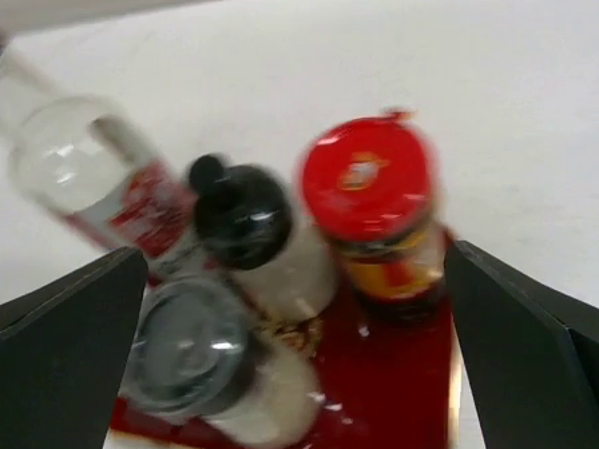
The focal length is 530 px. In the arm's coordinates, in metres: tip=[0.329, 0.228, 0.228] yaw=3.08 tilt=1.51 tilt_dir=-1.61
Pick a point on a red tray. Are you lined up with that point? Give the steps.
Red tray: at (387, 404)
Going straight down, the gripper lands at: (411, 418)
Gap right in the picture ≈ -0.015 m
Gap up in the picture ≈ 0.009 m
Picture right, in the arm's axes = (cos(yaw), sin(yaw)) = (cos(3.08), sin(3.08)) = (-0.998, 0.062)
Picture up, in the arm's axes = (-sin(yaw), cos(yaw)) = (-0.062, -0.998)
Move = gap right · picture right + gap up · picture up = -0.015 · (-0.998, 0.062) + 0.009 · (-0.062, -0.998) = (0.014, -0.010) m
Goal = tip + move = (0.329, 0.228) + (0.014, -0.010) = (0.343, 0.218) m
Length of the move = √(0.014² + (-0.010)²) = 0.017 m
Lined up (within 0.02 m)? 0.017 < 0.02, so yes
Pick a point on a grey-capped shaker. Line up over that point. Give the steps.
Grey-capped shaker: at (191, 352)
Going straight down, the gripper lands at: (411, 418)
Gap right in the picture ≈ -0.075 m
Gap up in the picture ≈ 0.005 m
Picture right, in the arm's axes = (cos(yaw), sin(yaw)) = (cos(3.08), sin(3.08)) = (-0.998, 0.062)
Picture up, in the arm's axes = (-sin(yaw), cos(yaw)) = (-0.062, -0.998)
Move = gap right · picture right + gap up · picture up = -0.075 · (-0.998, 0.062) + 0.005 · (-0.062, -0.998) = (0.075, -0.010) m
Goal = tip + move = (0.329, 0.228) + (0.075, -0.010) = (0.404, 0.218) m
Length of the move = √(0.075² + (-0.010)²) = 0.076 m
Lined up to begin with (within 0.02 m)? 0.076 ≥ 0.02, so no
